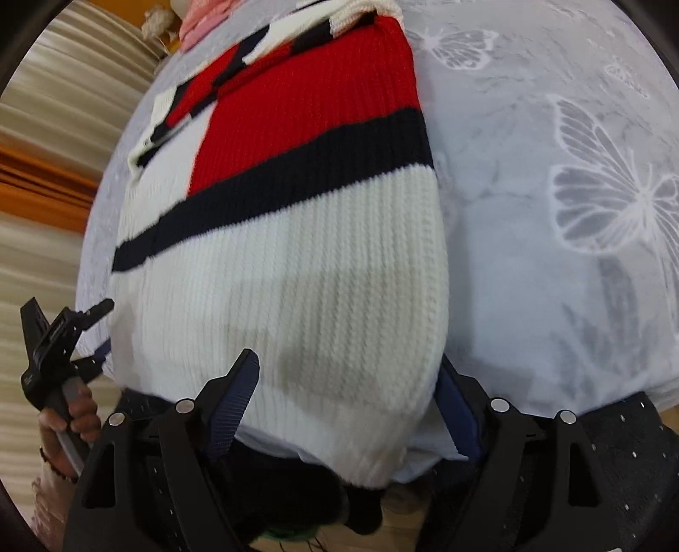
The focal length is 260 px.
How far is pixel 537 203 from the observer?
0.313 ft

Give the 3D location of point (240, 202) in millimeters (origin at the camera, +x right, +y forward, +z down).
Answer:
(-69, 164, -57)

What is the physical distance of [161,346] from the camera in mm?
188

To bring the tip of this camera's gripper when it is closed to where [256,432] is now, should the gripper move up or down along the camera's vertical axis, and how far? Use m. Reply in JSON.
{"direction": "down", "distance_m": 0.052}

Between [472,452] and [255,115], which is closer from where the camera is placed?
[472,452]

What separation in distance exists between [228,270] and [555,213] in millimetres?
188

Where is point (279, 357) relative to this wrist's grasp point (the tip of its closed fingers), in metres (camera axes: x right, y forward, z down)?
(-0.033, 0.001, 0.001)

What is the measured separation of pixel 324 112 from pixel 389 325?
0.138 meters

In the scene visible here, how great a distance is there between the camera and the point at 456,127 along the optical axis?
0.119 metres

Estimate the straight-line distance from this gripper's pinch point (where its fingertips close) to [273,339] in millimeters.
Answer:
38

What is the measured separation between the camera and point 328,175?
13.2 centimetres

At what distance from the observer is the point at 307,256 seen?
131mm

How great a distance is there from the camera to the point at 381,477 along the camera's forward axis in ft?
0.309

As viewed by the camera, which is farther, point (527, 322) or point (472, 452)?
point (527, 322)

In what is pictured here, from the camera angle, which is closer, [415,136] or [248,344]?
[415,136]

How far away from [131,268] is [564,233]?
388mm

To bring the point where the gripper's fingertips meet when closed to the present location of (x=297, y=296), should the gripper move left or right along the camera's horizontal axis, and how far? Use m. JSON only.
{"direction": "left", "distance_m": 0.023}

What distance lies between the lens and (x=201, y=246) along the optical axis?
177 mm

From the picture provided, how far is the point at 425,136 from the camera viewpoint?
11.7cm

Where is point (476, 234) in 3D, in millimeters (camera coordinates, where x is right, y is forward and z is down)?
(62, 107, -23)

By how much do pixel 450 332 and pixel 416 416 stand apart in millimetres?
39

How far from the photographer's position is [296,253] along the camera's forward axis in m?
0.135

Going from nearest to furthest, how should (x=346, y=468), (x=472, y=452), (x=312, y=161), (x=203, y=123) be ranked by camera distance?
(x=472, y=452) < (x=346, y=468) < (x=312, y=161) < (x=203, y=123)

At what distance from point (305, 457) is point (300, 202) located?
142mm

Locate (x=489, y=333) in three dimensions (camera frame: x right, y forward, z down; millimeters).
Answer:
(64, 99, 20)

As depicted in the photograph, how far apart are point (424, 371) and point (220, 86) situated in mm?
342

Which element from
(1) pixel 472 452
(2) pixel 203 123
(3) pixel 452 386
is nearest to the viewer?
(1) pixel 472 452
